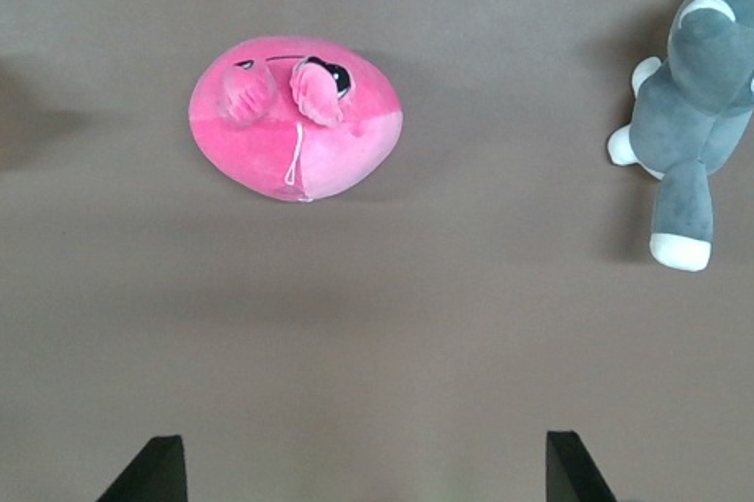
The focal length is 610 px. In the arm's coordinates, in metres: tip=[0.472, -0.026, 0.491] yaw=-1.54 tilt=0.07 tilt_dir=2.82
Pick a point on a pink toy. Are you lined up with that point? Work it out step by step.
Pink toy: pixel (296, 117)
Going straight down, the gripper lands at: (402, 195)
Offset right in the image ≈ -0.079 m
Offset up in the image ≈ 0.084 m
Image right, in the arm's axes = (cos(yaw), sin(yaw)) = (cos(-1.54), sin(-1.54)) = (0.031, -1.000)
Image up, in the arm's axes = (-sin(yaw), cos(yaw)) = (1.000, 0.031)
Move = offset right × image right + offset up × image up = -0.079 × (0.031, -1.000) + 0.084 × (1.000, 0.031) = (0.082, 0.082) m
Target = tip + move = (0.472, -0.026) + (0.082, 0.082) = (0.554, 0.056) m
Length of the move = √(0.082² + 0.082²) = 0.116 m
Lined up (within 0.02 m)? 0.116 ≥ 0.02, so no
